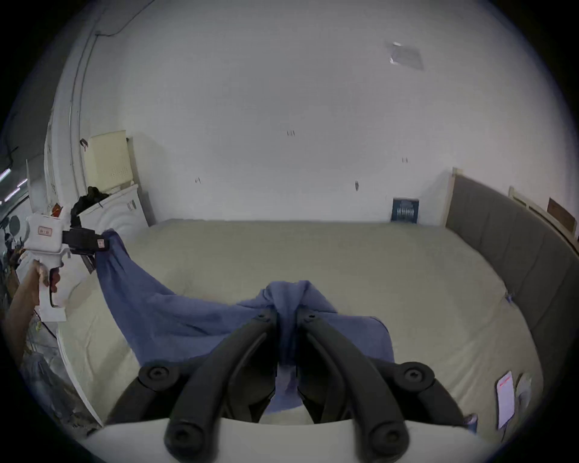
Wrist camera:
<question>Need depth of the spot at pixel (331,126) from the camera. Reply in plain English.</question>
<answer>Depth: 0.738m.</answer>
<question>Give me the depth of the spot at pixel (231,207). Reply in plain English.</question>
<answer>Depth: 1.040m.</answer>
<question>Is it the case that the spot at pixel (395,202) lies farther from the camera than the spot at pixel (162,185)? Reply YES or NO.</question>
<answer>NO</answer>
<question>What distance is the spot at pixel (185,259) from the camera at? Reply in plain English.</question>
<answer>Roughly 0.661m.</answer>
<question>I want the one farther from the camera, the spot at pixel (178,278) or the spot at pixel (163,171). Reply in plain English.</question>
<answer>The spot at pixel (163,171) is further.</answer>
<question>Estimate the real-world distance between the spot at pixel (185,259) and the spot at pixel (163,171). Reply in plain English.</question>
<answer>~0.833m</answer>
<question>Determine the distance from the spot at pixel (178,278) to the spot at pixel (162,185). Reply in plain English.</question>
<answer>Best guess: 0.930m.</answer>
